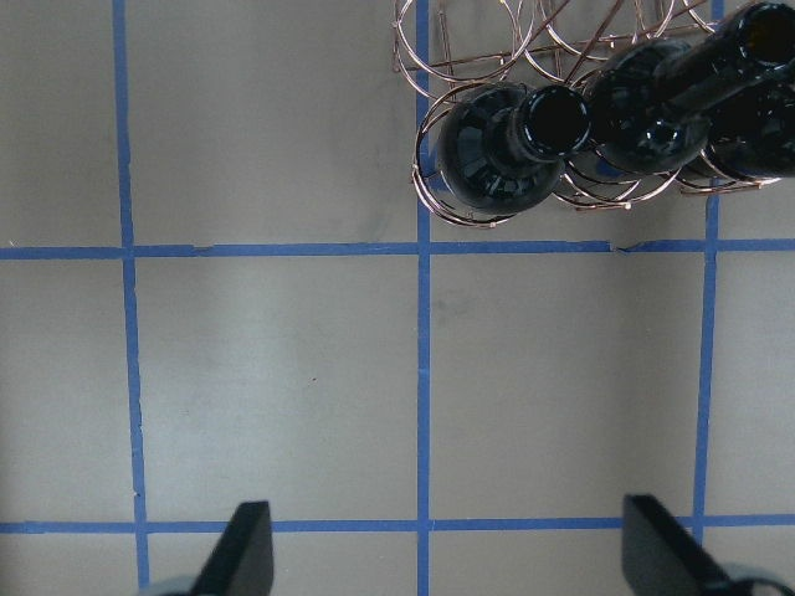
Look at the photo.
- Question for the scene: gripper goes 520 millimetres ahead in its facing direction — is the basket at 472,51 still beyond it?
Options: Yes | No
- No
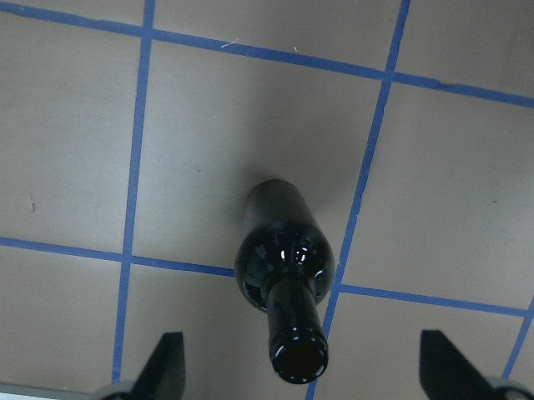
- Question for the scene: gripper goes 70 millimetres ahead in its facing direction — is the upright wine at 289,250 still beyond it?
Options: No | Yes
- Yes
